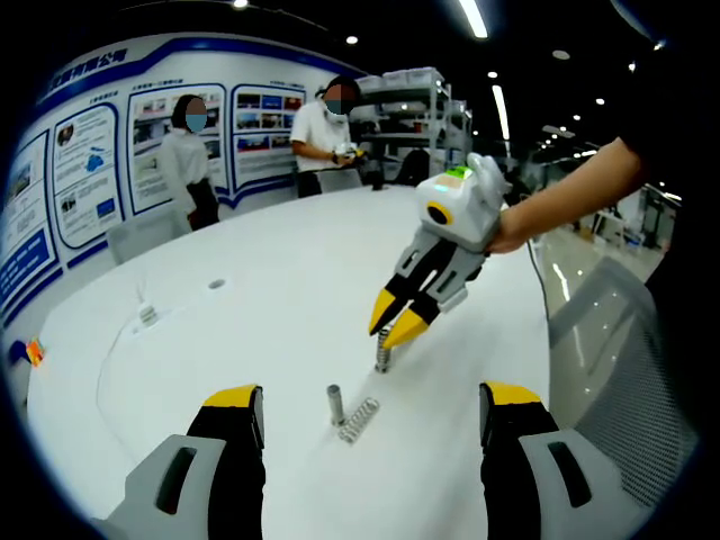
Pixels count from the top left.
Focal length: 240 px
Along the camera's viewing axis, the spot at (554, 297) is 1.6 m out.
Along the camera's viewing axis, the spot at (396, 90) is 1.9 m out.
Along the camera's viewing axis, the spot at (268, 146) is 2.0 m out.
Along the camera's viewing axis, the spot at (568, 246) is 2.7 m out.
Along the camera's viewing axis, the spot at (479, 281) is 0.4 m out.
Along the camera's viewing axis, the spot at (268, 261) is 0.5 m out.
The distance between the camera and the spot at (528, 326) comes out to 0.3 m.
